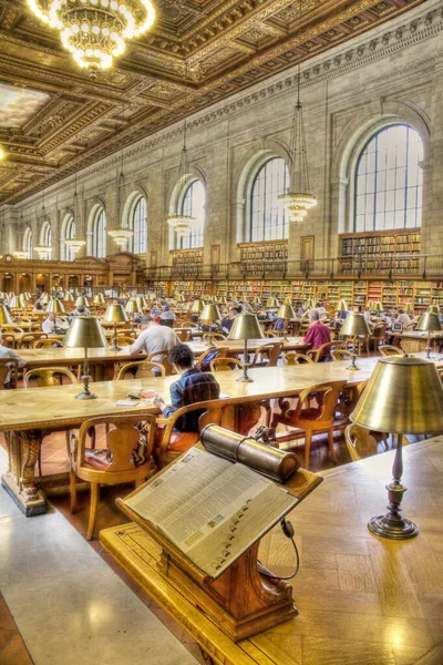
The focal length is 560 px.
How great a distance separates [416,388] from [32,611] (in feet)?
6.92

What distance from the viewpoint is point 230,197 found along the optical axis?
71.2 ft

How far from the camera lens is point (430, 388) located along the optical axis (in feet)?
5.49

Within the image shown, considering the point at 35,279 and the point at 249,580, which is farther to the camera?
the point at 35,279

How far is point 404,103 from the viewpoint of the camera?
1535 cm

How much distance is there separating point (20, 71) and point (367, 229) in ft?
36.8

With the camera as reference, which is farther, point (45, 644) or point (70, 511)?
point (70, 511)

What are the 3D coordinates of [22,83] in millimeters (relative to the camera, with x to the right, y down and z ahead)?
(-5890, -7366, 16703)

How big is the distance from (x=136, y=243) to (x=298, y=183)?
12850mm

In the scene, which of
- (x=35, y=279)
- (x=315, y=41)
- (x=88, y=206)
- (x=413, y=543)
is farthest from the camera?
(x=88, y=206)

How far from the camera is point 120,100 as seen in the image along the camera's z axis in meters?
18.7

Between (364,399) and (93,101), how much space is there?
1950 cm

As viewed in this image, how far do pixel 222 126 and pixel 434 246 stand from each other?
10.6 metres

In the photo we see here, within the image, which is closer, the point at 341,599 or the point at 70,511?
the point at 341,599

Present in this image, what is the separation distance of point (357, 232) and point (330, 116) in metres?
3.68

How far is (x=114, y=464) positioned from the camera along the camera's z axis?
11.4 feet

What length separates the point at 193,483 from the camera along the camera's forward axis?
1.46 m

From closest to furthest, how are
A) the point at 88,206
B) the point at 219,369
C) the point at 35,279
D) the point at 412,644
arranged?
the point at 412,644 → the point at 219,369 → the point at 35,279 → the point at 88,206

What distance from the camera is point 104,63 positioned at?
923cm

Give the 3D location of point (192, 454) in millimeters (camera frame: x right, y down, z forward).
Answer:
(-83, 344, 1586)

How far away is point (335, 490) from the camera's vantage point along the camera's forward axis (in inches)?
87.4

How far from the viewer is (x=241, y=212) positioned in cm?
2175

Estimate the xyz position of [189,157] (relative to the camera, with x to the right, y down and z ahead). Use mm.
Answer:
(-1334, -7372, 23828)
